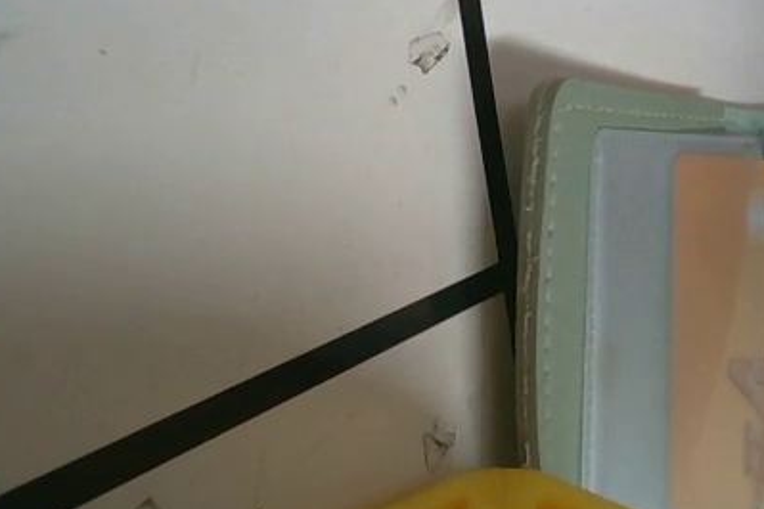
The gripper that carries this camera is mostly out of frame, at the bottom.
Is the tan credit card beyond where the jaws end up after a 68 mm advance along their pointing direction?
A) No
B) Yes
A
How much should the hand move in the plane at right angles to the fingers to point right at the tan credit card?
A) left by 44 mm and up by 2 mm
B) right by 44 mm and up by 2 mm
B
